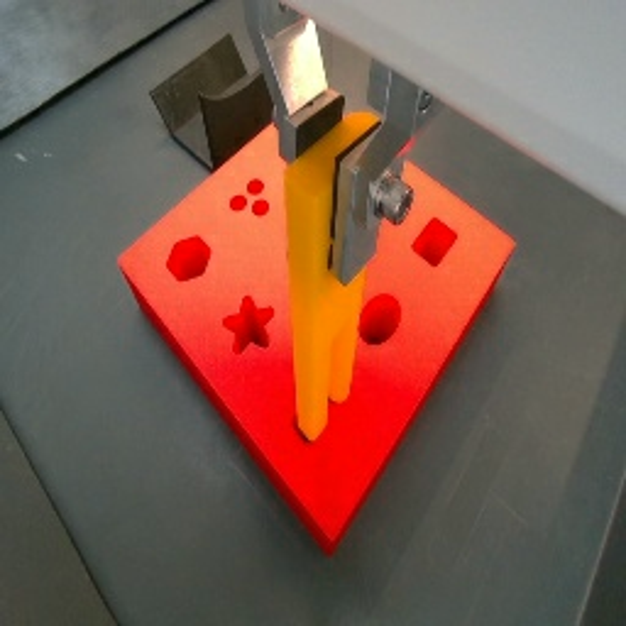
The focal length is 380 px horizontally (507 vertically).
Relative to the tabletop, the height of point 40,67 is 0.9 inches.
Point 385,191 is 8.2 inches above the tabletop.
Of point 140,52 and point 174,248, point 174,248 is higher.
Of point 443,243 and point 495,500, point 443,243 is higher.
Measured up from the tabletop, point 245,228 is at 1.9 inches.
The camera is 11.2 inches above the tabletop.
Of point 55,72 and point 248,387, point 248,387 is higher.
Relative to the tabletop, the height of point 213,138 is 1.4 inches.
